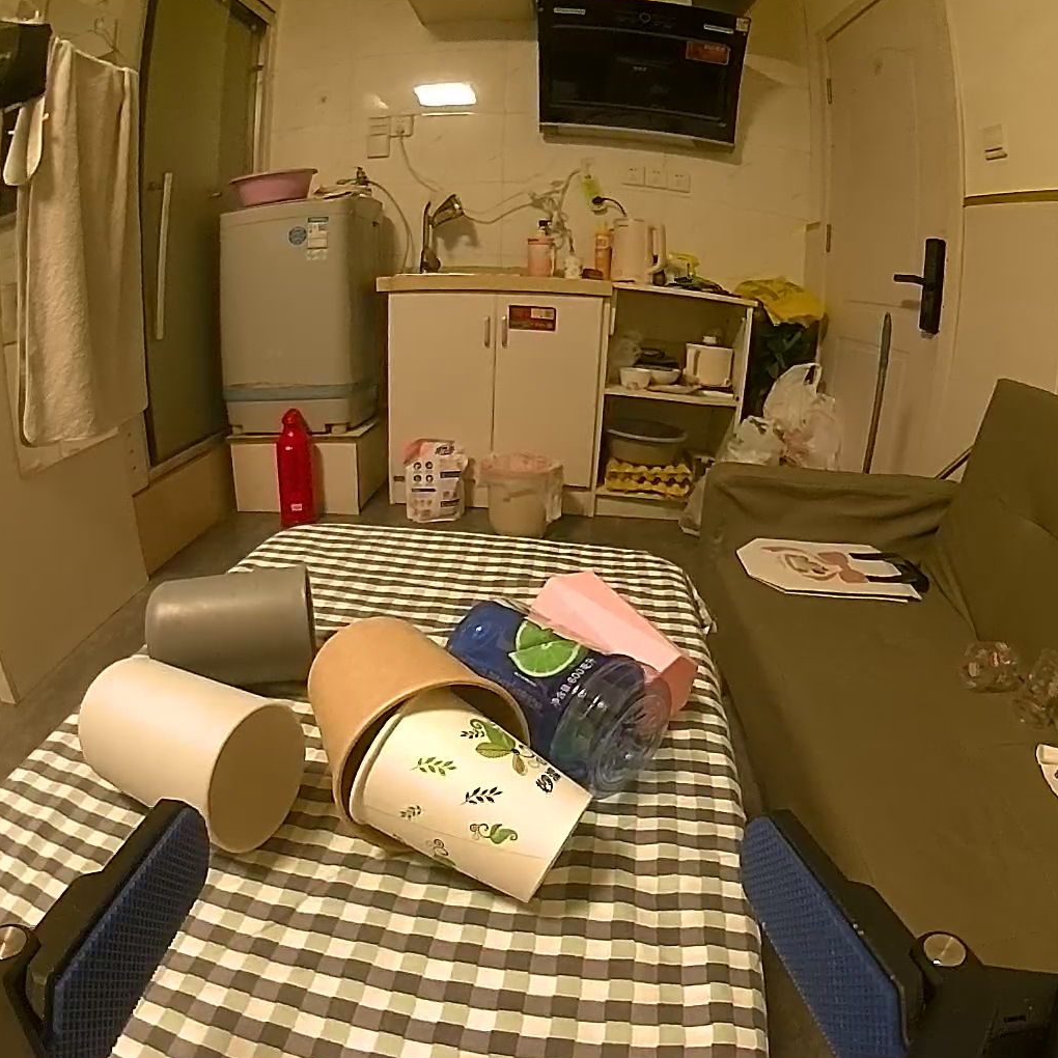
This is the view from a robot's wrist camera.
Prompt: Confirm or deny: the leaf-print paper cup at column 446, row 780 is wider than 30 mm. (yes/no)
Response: Yes

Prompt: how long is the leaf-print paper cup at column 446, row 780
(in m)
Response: About 0.082 m.

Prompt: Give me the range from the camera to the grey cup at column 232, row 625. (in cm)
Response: Approximately 35.1 cm.

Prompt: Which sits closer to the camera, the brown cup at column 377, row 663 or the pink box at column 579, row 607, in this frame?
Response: The brown cup is the nearer one.

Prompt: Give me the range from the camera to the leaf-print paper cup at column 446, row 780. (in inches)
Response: It's roughly 9.3 in from the lens.

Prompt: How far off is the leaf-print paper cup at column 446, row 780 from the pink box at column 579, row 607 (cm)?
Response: The distance is about 16.4 cm.

